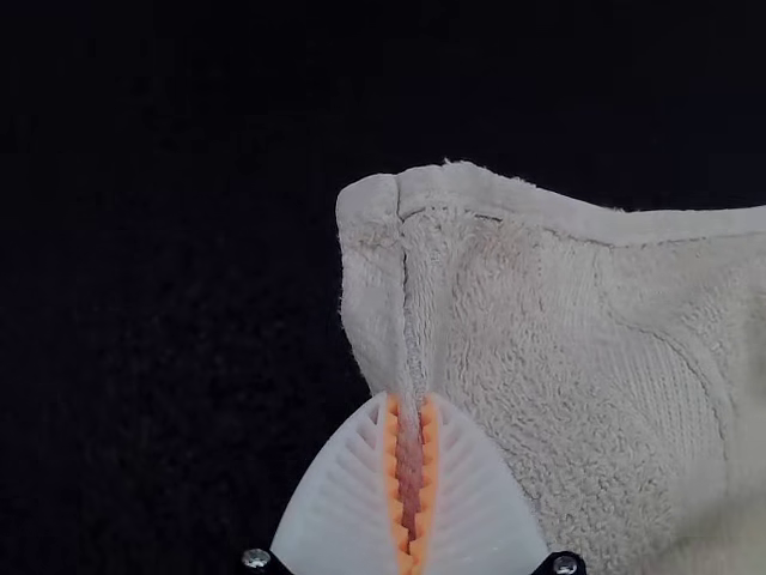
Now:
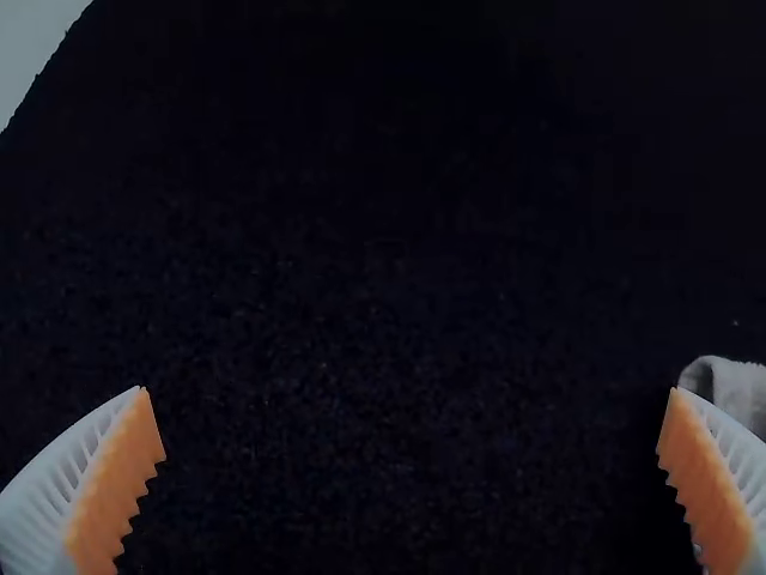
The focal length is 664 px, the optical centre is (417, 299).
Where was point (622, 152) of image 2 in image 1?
[230, 231]
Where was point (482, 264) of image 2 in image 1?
[79, 515]
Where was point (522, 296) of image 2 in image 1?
[128, 541]
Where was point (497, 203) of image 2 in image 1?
[75, 418]
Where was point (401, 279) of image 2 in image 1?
out of view
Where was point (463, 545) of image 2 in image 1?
out of view
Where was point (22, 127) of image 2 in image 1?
out of view
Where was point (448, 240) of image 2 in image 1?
[40, 498]
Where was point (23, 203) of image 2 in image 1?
out of view
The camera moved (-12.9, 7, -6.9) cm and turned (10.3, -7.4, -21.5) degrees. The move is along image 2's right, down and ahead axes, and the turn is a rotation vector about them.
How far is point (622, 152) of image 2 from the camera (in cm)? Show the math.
Match in image 1: (230, 231)
Lens distortion: too large to triangulate
Estimated depth ≈ 29.6 cm
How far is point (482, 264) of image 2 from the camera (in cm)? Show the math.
Match in image 1: (79, 515)
Lens distortion: too large to triangulate
Estimated depth ≈ 23.8 cm
